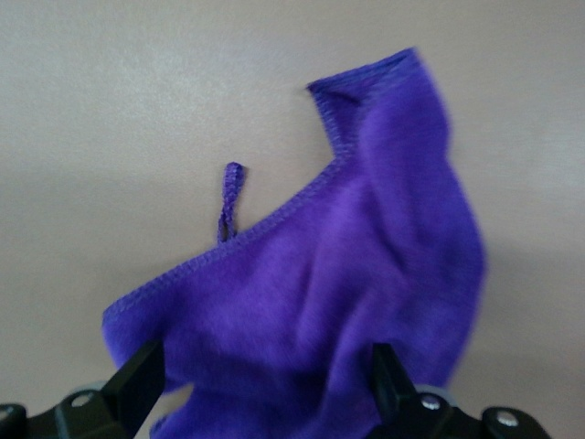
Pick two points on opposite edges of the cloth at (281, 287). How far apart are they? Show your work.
Actual span ≈ 14.6 cm
Endpoints: (164, 346), (464, 196)
Apparent span = sqrt((464 - 164)^2 + (346 - 196)^2) = 335 px
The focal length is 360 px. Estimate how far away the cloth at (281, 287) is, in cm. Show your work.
Depth = focal length * actual span / apparent span = 360 * 14.6 / 335 = 15.7 cm
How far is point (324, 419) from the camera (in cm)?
14.6
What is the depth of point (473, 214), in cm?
15.7
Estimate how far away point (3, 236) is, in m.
0.185
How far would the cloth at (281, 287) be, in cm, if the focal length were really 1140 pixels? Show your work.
Depth = focal length * actual span / apparent span = 1140 * 14.6 / 335 = 49.7 cm
